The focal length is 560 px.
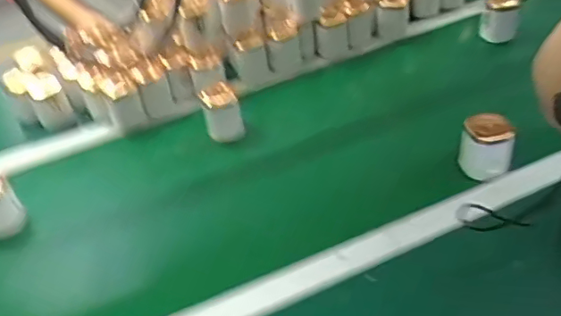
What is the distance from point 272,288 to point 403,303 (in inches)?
5.90

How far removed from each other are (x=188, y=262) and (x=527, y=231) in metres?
0.430

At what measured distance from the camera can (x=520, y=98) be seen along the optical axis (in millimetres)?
912

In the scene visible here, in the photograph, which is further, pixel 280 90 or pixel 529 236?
pixel 280 90

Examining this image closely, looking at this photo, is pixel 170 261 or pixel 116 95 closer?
pixel 170 261

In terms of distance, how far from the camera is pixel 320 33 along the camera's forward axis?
99.0 cm

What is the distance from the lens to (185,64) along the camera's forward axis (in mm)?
949

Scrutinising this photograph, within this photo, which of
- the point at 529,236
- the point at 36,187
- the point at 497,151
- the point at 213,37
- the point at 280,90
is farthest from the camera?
the point at 213,37

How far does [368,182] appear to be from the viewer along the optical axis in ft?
2.634

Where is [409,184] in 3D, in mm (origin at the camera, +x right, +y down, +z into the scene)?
(188, 38, 811)

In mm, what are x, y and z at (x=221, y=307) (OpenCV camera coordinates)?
(-66, 170, 631)

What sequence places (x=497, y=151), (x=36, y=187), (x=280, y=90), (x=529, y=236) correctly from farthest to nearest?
(x=280, y=90), (x=36, y=187), (x=497, y=151), (x=529, y=236)

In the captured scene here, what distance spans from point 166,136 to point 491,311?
1.753ft

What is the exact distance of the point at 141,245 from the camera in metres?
0.757

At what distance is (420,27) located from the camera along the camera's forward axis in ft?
3.605

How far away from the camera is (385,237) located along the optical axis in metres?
0.689

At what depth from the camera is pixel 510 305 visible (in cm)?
61.8

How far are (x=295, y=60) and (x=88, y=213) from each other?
0.435 m

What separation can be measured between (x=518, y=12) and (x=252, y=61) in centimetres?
49.2

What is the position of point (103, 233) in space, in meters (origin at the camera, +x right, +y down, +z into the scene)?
(-0.244, 0.104, 0.764)

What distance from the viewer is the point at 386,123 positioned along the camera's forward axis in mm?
887

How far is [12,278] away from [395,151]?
22.64 inches

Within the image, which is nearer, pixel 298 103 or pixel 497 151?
pixel 497 151
